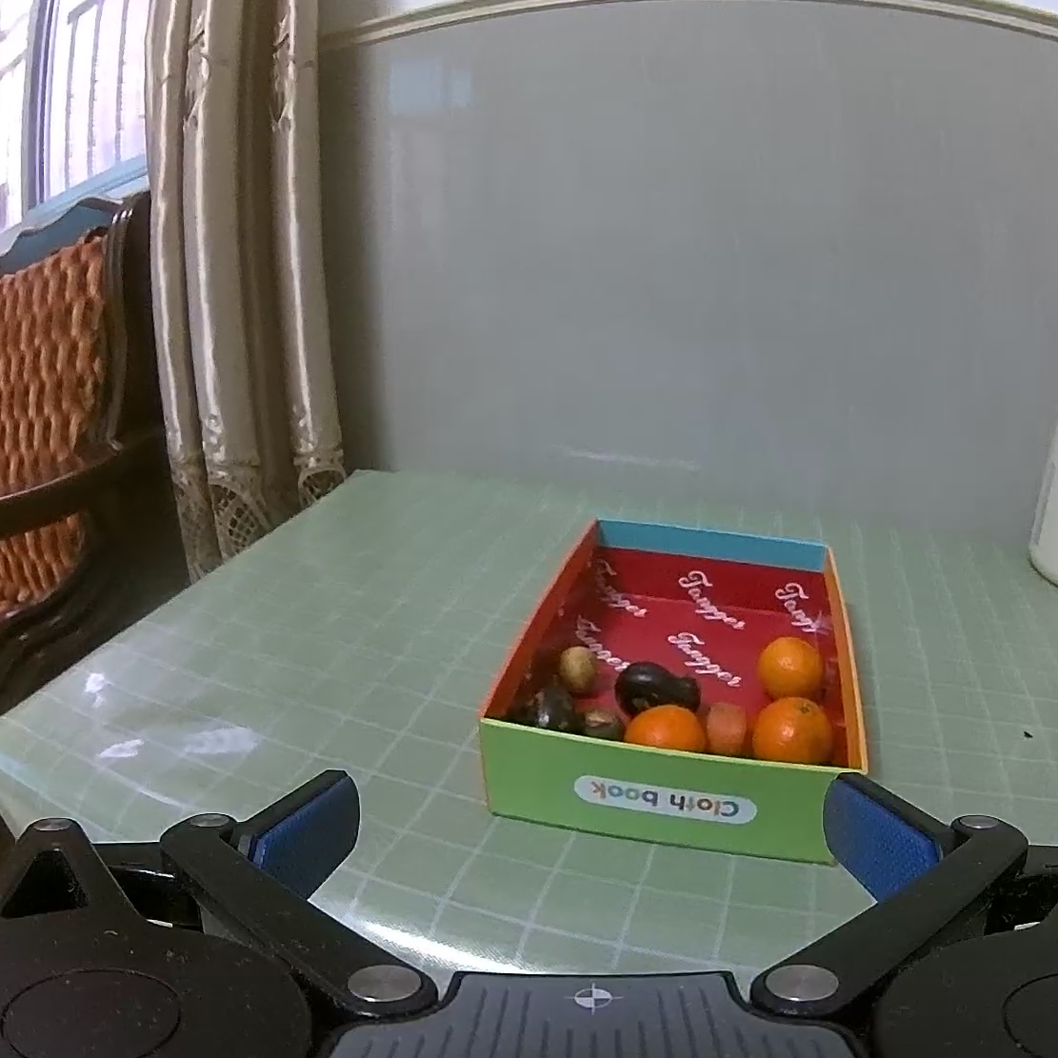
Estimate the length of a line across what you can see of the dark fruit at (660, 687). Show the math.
Physical size ≈ 4.3 cm
Endpoints: (614, 691), (697, 684)
Size in the image = √((697 - 614)² + (691 - 684)²) = 83 px
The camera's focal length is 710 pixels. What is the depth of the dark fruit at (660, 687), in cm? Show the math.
Depth = focal length × physical size / size in the image = 710 × 4.3 / 83 = 36.8 cm
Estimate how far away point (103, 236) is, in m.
0.688
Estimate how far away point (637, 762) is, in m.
0.286
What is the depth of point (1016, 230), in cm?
51.0
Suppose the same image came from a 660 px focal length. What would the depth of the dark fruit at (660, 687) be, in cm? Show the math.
Depth = focal length × physical size / size in the image = 660 × 4.3 / 83 = 34.2 cm
